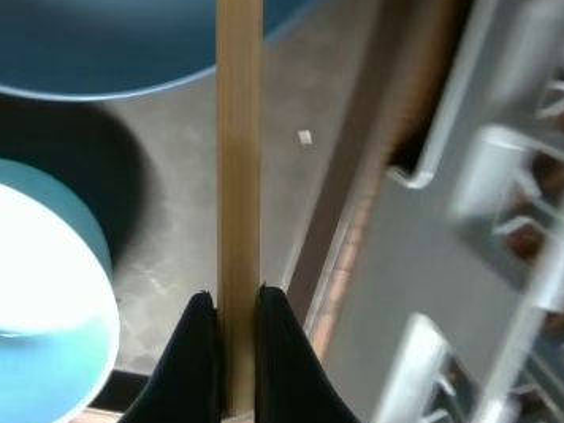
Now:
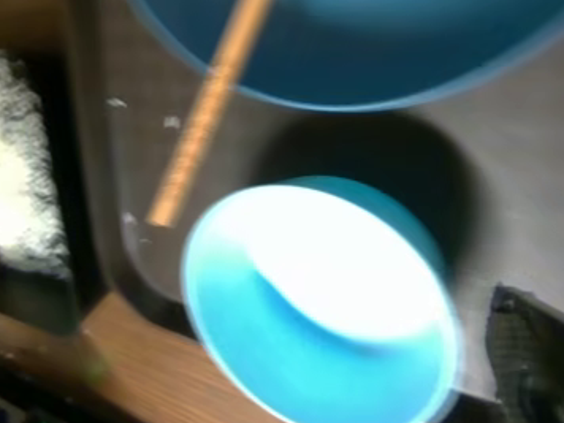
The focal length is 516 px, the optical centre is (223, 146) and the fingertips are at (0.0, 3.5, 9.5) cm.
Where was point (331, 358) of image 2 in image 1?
out of view
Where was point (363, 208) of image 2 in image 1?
[34, 197]
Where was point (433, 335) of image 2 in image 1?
[95, 321]
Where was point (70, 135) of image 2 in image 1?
out of view
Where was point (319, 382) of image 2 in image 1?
out of view
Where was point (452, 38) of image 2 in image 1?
[144, 41]
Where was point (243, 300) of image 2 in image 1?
out of view
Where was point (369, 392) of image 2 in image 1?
[23, 388]
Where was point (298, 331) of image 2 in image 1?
out of view
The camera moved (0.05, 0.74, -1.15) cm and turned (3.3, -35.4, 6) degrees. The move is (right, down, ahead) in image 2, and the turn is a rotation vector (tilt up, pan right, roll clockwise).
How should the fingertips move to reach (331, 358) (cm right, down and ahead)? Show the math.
Same point in image 1: out of view, so can't triangulate
Depth by eye ≈ 25.6 cm
Right of the camera = (x - centre x) × depth / focal length = (331 - 223) × 25.6 / 516 = 5.4 cm
Down from the camera = (y - centre y) × depth / focal length = (358 - 146) × 25.6 / 516 = 10.5 cm
Offset = (right, down, depth) - fingertips = (5.4, 10.5, 25.6) - (0.0, 3.5, 9.5) = (5.4, 7.0, 16.1) cm
Would closing now pinch that exact spot? no
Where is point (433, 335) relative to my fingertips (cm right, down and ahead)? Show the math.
Same point in image 1: (95, 321)
Lens distortion: small
With the camera's turn undone = (95, 321) rotated by (-3.3, 35.4, -6) degrees = (450, 362)
Disparity in y = 362 - 335 = 27 px
Pixels from centre = 362 - 146 = 216 px
Depth = (focal length × move down - pixels from centre × move ahead) / disparity = (516 × 0.74 - 216 × (-1.15)) / 27 = (381.84 - (-248.4)) / 27 = 630.24 / 27 = 23.3 cm
Right of the camera = (x - centre x) × depth / focal length = (433 - 223) × 23.3 / 516 = 9.5 cm
Down from the camera = (y - centre y) × depth / focal length = (335 - 146) × 23.3 / 516 = 8.5 cm
Offset = (right, down, depth) - fingertips = (9.5, 8.5, 23.3) - (0.0, 3.5, 9.5) = (9.5, 5.0, 13.8) cm
Would closing now pinch that exact spot? no
